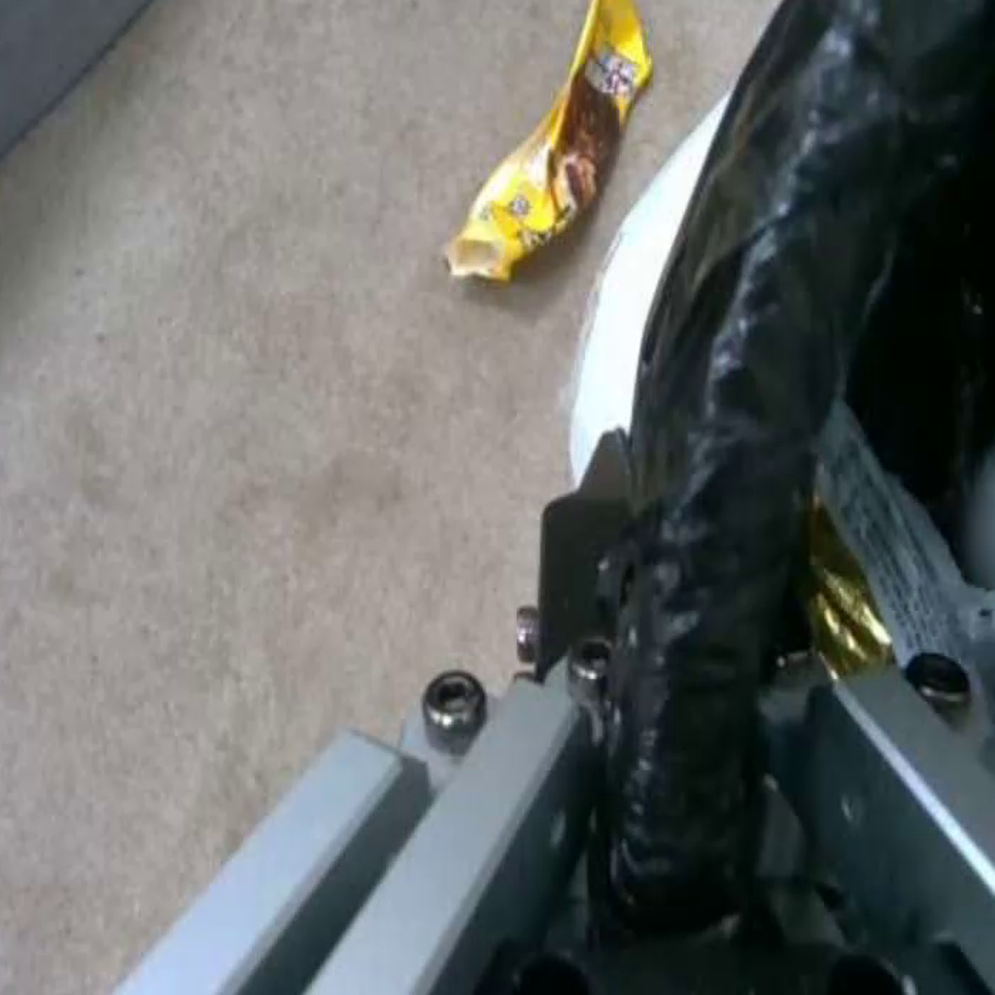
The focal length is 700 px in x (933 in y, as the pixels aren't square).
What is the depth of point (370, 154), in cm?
50.1
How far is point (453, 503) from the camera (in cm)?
42.5
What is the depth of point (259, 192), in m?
0.500
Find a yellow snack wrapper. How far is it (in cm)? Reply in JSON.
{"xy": [548, 181], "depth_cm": 45.8}
